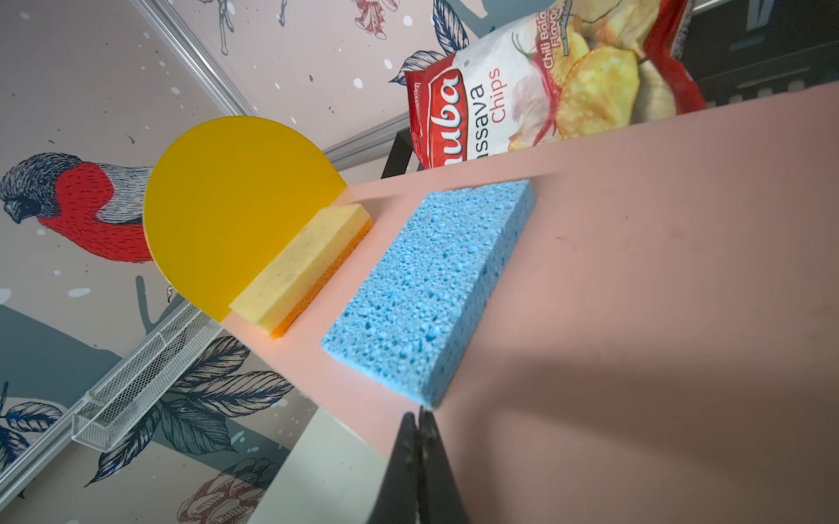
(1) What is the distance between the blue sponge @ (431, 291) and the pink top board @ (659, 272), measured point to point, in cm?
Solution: 8.8 cm
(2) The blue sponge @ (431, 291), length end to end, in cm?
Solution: 11.8 cm
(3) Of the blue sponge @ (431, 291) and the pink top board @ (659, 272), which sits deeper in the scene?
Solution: The blue sponge
